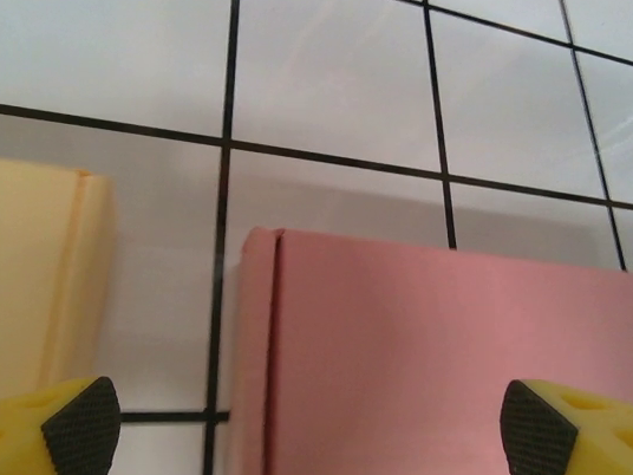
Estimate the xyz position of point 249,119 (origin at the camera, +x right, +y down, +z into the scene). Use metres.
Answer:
(-0.027, -0.048, 0.189)

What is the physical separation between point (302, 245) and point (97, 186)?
0.058m

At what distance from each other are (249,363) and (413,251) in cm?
6.2

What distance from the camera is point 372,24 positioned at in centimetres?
22.8

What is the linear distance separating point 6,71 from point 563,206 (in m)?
0.249

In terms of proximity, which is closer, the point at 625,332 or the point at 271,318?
the point at 271,318

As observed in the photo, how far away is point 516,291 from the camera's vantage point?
0.155 meters

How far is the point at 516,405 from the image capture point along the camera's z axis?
3.52 inches

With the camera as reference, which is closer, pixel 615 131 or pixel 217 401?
pixel 217 401

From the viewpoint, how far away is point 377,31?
228mm

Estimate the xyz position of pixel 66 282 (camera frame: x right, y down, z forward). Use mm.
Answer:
(-60, 11, 110)

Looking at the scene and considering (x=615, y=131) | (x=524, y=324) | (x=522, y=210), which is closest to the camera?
(x=524, y=324)

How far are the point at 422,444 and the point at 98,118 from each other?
0.153 m

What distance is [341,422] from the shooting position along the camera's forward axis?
4.86 inches

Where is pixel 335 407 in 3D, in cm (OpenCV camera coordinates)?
(0.5, 4.5, 12.4)

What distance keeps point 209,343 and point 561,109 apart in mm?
223

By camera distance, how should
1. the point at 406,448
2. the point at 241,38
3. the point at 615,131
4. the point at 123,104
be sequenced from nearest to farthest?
the point at 406,448
the point at 123,104
the point at 241,38
the point at 615,131

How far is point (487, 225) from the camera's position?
21.4 cm

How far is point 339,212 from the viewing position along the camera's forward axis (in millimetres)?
190

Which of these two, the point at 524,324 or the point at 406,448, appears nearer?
the point at 406,448

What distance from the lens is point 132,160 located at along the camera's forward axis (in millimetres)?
167

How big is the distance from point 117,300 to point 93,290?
25mm

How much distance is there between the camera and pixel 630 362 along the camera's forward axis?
0.161m
